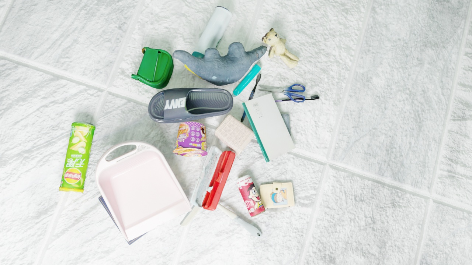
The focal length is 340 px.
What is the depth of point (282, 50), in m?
1.16
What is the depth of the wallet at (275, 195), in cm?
114.3
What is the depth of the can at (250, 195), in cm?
111.2
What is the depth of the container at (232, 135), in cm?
112.2
